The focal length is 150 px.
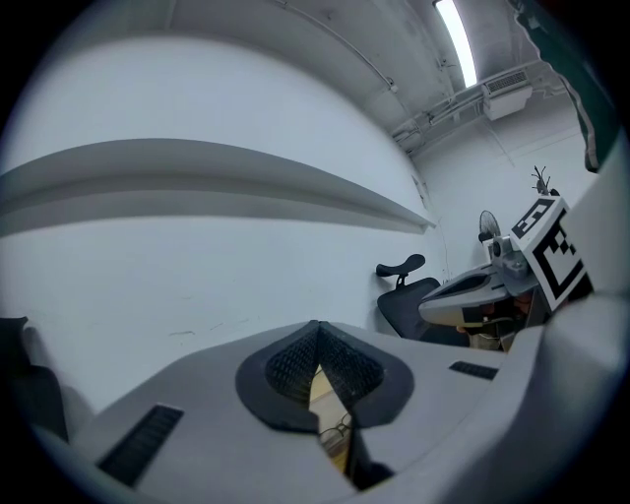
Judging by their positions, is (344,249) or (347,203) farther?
(347,203)

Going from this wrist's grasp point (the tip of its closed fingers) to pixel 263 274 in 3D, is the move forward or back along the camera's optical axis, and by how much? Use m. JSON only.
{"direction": "forward", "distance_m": 0.360}

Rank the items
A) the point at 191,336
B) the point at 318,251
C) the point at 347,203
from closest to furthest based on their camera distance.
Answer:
the point at 191,336 < the point at 318,251 < the point at 347,203

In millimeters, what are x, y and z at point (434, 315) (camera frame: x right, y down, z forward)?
(135, 76, 135)

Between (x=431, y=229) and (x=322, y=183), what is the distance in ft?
8.316

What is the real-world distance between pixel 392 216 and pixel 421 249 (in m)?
0.853

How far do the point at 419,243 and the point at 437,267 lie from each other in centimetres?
96.2

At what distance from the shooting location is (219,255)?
0.398 m

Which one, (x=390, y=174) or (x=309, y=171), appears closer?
(x=309, y=171)

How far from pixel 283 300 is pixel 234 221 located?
31.0 centimetres

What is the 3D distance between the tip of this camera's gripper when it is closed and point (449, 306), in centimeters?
13.4

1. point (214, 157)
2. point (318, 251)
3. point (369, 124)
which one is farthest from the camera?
point (369, 124)

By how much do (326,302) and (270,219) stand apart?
0.402 metres

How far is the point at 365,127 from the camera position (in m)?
1.175

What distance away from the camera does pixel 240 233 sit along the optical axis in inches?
17.77

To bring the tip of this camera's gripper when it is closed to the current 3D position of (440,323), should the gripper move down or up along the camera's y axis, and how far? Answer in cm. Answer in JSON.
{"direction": "down", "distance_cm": 3.1}

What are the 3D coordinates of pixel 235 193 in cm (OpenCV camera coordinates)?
(-28.0, -19.5, 46.5)

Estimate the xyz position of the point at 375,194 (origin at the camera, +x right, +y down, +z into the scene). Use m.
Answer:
(0.348, -0.321, 0.805)

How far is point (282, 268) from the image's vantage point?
0.516 metres

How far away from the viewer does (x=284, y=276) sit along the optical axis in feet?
1.688

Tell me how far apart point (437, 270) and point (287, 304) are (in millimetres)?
2707

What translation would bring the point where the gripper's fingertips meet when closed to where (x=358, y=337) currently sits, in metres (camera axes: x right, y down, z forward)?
(0.019, 0.001, -0.027)

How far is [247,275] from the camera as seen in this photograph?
43.8cm

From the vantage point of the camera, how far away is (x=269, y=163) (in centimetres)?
43.5

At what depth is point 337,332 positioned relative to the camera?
92 mm

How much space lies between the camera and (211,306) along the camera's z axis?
352 millimetres

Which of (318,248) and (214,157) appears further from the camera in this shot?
(318,248)
